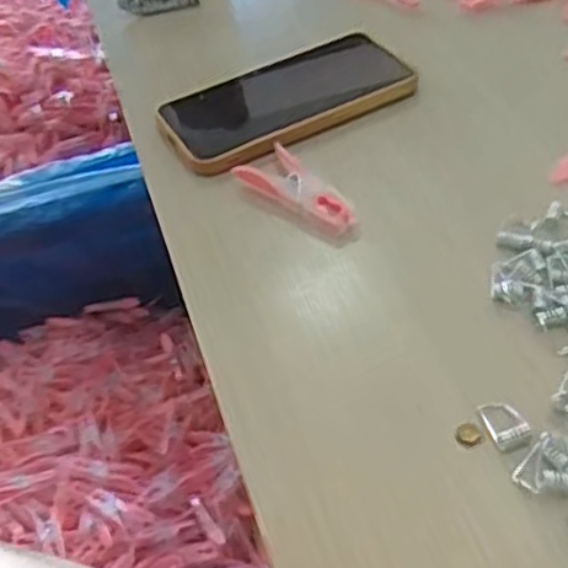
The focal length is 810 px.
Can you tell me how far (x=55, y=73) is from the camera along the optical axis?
1218 millimetres

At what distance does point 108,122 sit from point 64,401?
1.372 feet

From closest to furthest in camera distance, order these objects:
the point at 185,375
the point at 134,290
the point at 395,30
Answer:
the point at 395,30 < the point at 185,375 < the point at 134,290

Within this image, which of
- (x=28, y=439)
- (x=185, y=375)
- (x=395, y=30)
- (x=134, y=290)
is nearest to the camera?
(x=395, y=30)

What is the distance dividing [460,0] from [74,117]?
70.6cm

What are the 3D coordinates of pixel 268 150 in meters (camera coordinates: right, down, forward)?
(-0.009, -0.079, 0.480)

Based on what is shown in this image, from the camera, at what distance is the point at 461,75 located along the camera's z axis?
64.6 cm

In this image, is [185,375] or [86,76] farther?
[86,76]

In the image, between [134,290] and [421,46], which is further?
[134,290]

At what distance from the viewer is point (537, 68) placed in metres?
0.62

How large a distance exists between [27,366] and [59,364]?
1.58 inches

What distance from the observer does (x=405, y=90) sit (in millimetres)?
503

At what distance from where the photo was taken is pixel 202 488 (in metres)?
0.86

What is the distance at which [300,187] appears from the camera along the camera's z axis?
0.44 meters

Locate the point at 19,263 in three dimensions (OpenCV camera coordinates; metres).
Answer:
(-0.338, -0.026, 1.043)

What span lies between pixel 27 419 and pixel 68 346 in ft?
0.43

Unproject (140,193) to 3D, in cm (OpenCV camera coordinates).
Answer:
(-18.3, -11.6, 104.1)

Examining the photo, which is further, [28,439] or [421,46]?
[28,439]

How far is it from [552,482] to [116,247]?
0.84 metres

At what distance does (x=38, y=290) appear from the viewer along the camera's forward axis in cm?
107.8

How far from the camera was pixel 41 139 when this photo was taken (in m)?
1.13

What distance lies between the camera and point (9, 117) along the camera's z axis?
3.748ft

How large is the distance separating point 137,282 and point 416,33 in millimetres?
623
